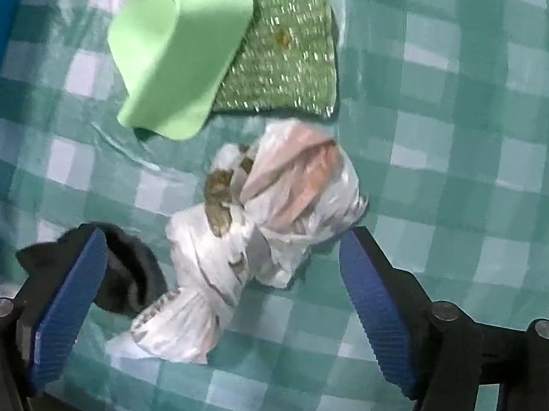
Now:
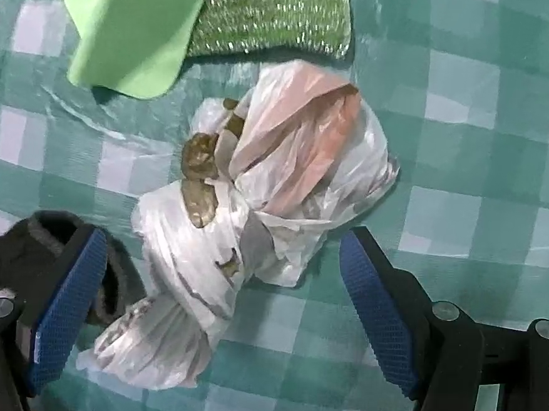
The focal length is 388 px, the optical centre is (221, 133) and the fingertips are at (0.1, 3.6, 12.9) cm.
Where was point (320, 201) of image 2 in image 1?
[306, 222]
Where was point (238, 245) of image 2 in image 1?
[245, 250]
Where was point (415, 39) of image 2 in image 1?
[386, 103]
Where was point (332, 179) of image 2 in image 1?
[315, 206]
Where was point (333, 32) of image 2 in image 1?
[321, 98]
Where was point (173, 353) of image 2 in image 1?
[192, 331]
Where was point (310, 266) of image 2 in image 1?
[297, 272]
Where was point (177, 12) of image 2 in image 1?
[206, 76]
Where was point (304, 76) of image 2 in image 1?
[298, 131]
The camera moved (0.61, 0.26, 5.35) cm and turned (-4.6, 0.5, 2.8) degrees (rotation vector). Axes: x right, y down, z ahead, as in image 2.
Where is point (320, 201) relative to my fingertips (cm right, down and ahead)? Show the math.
Same point in image 1: (306, 222)
Lens distortion: small
Without the rotation = (306, 222) rotated by (4.6, -0.5, -2.8) degrees = (305, 186)
Parallax in x = 305 − 320 = -15 px
Pixels from centre = 305 − 221 = 84 px
Depth = (focal length × move right − pixels from centre × move ahead) / parallax = (388 × 0.61 − 84 × 5.35) / (-15) = (236.68 − 449.4) / (-15) = -212.72 / (-15) = 14.2 cm
Right of the camera ≈ 3.7 cm
Down from the camera ≈ 2.6 cm
Offset = (right, down, depth) − fingertips = (3.7, 2.6, 14.2) − (0.1, 3.6, 12.9) = (3.6, -1.0, 1.3) cm
Between the fingers? maybe
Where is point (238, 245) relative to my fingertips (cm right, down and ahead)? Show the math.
Same point in image 1: (245, 250)
Lens distortion: small
Without the rotation = (245, 250) rotated by (4.6, -0.5, -2.8) degrees = (246, 216)
Parallax in y = 216 − 245 = -29 px
Pixels from centre = 216 − 133 = 83 px
Depth = (focal length × move down − pixels from centre × move ahead) / parallax = (388 × 0.26 − 83 × 5.35) / (-29) = (100.88 − 444.05) / (-29) = -343.17 / (-29) = 11.8 cm
Right of the camera = (x − centre x) × depth / focal length = (238 − 221) × 11.8 / 388 = 0.5 cm
Down from the camera = (y − centre y) × depth / focal length = (245 − 133) × 11.8 / 388 = 3.4 cm
Offset = (right, down, depth) − fingertips = (0.5, 3.4, 11.8) − (0.1, 3.6, 12.9) = (0.4, -0.2, -1.1) cm
Between the fingers? yes
